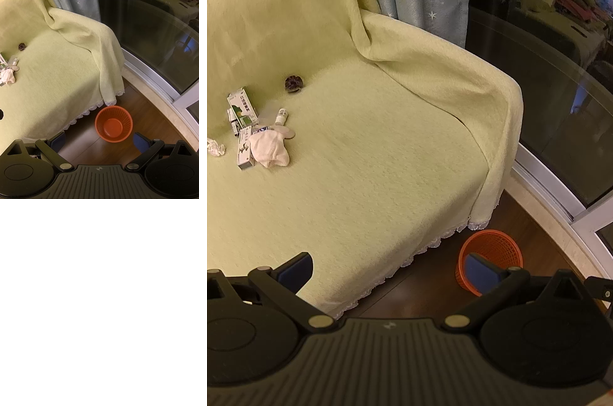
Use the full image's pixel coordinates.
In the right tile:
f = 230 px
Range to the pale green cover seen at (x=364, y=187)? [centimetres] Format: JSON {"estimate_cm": 43.4}
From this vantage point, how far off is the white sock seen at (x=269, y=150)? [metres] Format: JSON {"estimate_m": 0.417}
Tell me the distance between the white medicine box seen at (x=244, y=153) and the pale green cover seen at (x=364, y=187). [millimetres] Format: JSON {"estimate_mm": 303}
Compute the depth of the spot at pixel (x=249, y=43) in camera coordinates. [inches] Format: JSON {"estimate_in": 14.0}
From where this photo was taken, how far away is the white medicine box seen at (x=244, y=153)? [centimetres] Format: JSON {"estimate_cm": 42.5}
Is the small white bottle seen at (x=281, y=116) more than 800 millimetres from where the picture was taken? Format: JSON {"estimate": false}
